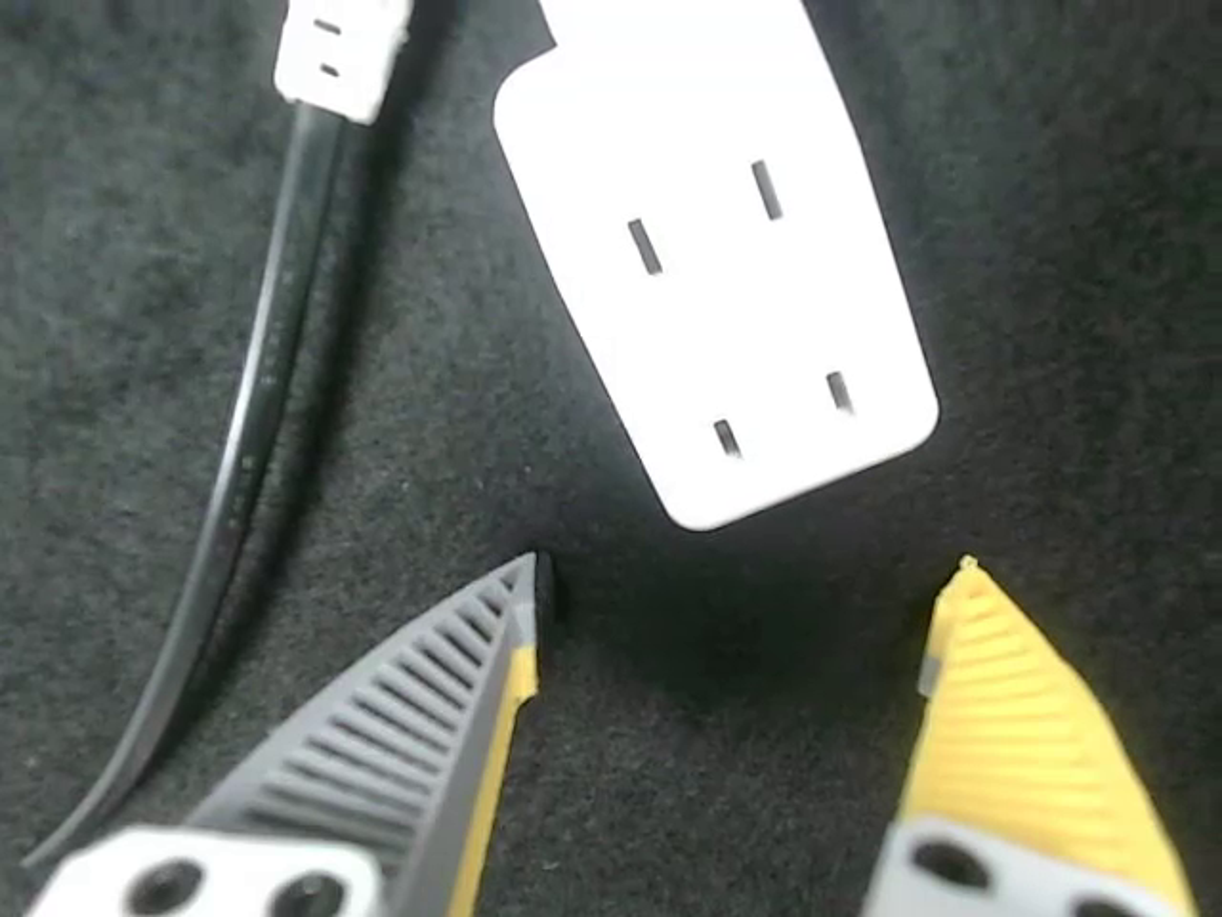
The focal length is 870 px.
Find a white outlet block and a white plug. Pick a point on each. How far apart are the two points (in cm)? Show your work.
White outlet block: pixel (716, 249), depth ≈ 8.0 cm
White plug: pixel (340, 42), depth ≈ 8.2 cm
Difference across the image ≈ 4.0 cm
Depth difference = 8.2 - 8.0 = 0.2 cm
Straight-line distance = √(difference across the image² + depth difference²) = √(4.0² + 0.2²) = 4.0 cm
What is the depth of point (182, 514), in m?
0.11
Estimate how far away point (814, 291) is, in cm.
8.2
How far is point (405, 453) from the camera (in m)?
0.11
